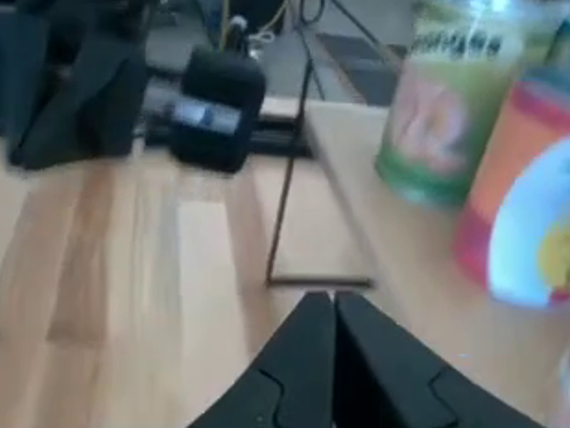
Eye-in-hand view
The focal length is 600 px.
Locate a yellow-green can with one point.
(463, 100)
Tell me the distance from the viewpoint to the spot at (478, 50). Report lengths in inches. A rough figure will do.
Approximately 11 inches.
